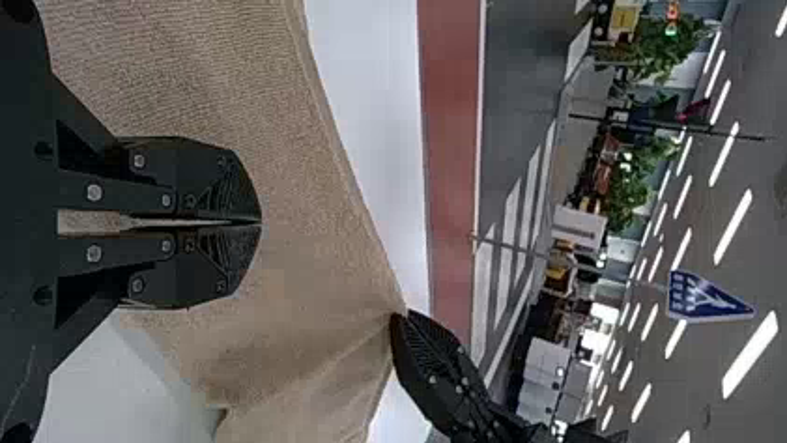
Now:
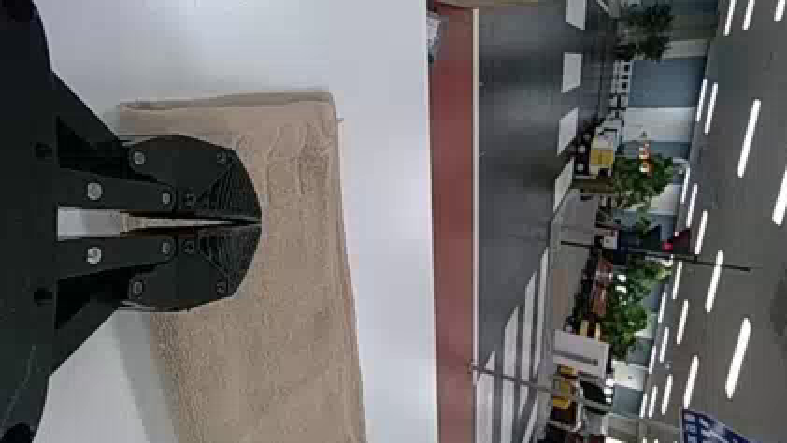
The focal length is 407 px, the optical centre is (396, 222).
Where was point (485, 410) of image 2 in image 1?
[482, 280]
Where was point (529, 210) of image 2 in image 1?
[538, 80]
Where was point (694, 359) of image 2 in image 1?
[688, 231]
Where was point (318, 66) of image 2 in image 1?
out of view
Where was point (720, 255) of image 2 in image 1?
[736, 126]
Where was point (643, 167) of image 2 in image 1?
[670, 29]
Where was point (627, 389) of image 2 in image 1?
[618, 262]
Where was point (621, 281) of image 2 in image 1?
[626, 159]
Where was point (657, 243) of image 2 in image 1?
[671, 114]
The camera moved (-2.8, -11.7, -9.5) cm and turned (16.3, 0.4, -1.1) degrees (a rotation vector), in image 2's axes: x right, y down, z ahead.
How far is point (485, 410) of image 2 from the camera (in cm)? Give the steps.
Match in image 1: (482, 280)
Lens distortion: small
Corrected for the turn = (482, 280) rotated by (-16.3, -0.4, 1.1) degrees = (484, 408)
Parallax in y = 408 − 410 = -2 px, too small to triangulate
Depth by eye ≈ 422.1 cm
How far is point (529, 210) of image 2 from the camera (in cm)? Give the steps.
Match in image 1: (538, 80)
Lens distortion: small
Corrected for the turn = (538, 80) rotated by (-16.3, -0.4, 1.1) degrees = (529, 204)
Parallax in y = 204 − 210 = -6 px, too small to triangulate
Depth by eye ≈ 504.0 cm
